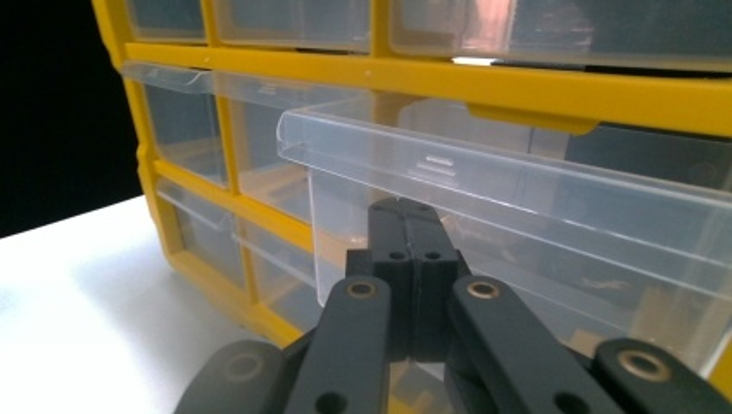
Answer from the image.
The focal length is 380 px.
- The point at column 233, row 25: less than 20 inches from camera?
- yes
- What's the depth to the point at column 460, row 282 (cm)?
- Around 7.4 centimetres.
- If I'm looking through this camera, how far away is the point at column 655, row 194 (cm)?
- I'd say 6.7 centimetres.
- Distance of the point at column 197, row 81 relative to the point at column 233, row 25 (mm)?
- 40 millimetres or so.
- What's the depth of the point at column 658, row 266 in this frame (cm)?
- The camera is 7.2 centimetres from the point at column 658, row 266.
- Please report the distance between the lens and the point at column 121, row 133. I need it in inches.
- The point at column 121, row 133 sits about 25.2 inches away.
